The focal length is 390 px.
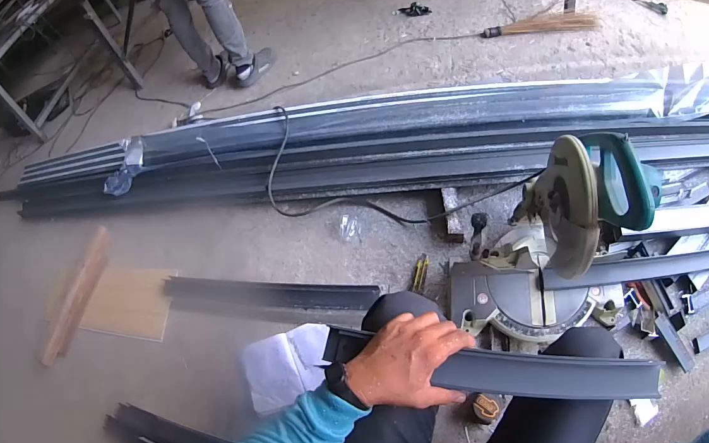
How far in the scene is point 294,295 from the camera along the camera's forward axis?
3.483ft

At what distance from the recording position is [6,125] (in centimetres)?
212.3

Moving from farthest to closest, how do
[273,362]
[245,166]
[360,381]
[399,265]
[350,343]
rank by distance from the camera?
[245,166] → [399,265] → [273,362] → [350,343] → [360,381]

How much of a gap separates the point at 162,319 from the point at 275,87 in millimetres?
1055

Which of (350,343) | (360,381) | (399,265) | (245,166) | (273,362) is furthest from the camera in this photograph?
(245,166)

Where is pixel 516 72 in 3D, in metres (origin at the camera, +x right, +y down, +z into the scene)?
(0.639, -0.558, 1.332)

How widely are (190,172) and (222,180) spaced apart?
5.20 inches

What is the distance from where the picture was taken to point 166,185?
1273mm

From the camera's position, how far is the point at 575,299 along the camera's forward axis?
822mm

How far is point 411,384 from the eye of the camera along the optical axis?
40.9 cm

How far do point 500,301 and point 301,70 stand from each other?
49.97 inches

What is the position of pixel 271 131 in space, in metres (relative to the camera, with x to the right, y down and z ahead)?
(-0.275, -0.299, 1.245)

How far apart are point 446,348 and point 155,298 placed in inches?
40.37

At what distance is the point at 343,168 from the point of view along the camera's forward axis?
1.19 metres

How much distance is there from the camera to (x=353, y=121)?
120.5 centimetres

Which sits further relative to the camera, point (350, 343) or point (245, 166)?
point (245, 166)

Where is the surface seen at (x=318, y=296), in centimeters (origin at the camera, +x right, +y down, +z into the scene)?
(-9.7, 20.4, 104.7)

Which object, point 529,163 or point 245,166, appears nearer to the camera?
point 529,163

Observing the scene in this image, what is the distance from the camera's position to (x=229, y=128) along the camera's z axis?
49.70 inches

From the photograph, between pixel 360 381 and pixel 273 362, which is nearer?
pixel 360 381

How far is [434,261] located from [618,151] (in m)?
0.60

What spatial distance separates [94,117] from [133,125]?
0.45m

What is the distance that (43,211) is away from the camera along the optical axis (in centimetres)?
137.8
